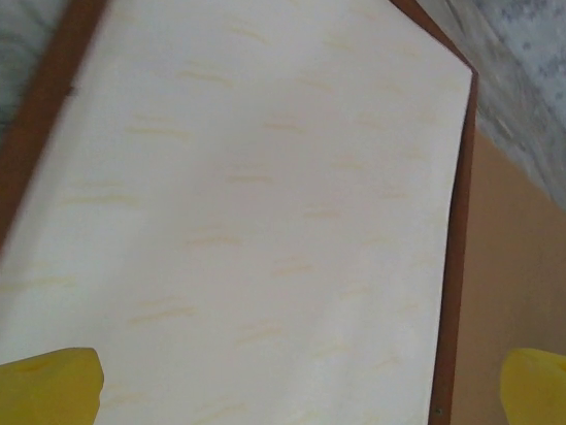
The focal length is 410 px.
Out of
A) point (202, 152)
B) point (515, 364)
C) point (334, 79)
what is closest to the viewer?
point (515, 364)

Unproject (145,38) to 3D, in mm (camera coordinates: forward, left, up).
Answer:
(210, 70, 89)

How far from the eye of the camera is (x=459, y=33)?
1.413 feet

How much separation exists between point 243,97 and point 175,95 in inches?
1.71

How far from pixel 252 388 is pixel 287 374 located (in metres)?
0.03

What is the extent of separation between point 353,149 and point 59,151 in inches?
7.63

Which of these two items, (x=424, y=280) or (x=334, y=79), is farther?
(x=424, y=280)

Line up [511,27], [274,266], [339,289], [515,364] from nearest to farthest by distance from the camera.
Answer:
[515,364]
[274,266]
[339,289]
[511,27]

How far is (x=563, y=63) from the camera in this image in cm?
52.2

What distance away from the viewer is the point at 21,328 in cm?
16.2

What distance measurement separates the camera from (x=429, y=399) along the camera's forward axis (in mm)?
323

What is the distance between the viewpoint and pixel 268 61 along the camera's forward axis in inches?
10.21

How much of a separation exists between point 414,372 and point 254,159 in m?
0.21

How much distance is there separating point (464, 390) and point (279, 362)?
21.6cm

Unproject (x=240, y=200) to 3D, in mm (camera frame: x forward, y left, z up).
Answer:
(234, 24, 7)

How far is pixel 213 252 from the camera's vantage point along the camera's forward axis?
0.22 meters

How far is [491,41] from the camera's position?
48.2 cm

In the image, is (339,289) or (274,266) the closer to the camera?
(274,266)

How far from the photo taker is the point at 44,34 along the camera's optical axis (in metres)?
0.18

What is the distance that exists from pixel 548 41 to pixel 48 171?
578 millimetres

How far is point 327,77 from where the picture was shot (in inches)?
11.47

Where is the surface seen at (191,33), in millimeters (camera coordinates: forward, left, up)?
(226, 51, 99)

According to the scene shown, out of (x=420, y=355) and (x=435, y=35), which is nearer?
(x=420, y=355)
